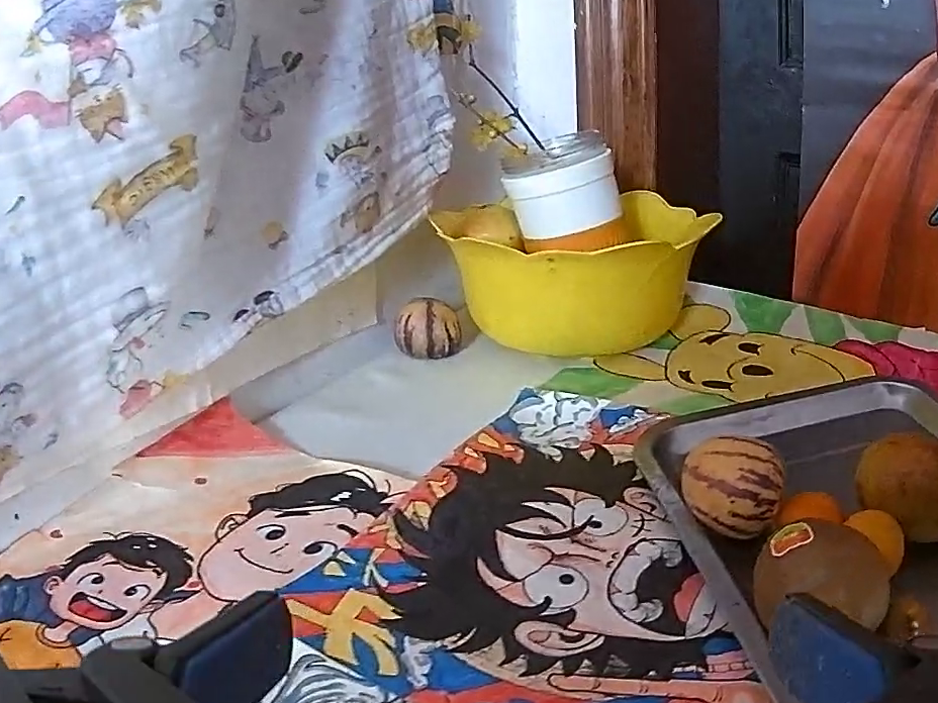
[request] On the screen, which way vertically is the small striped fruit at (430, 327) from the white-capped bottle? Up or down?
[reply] down
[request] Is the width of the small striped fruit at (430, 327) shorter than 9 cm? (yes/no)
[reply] yes
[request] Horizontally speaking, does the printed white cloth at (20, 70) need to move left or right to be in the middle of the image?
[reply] right
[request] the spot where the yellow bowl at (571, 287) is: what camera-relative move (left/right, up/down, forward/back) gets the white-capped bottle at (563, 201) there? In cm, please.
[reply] right: 0.5 cm / down: 6.4 cm / back: 1.2 cm
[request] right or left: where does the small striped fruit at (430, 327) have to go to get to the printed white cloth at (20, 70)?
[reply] left
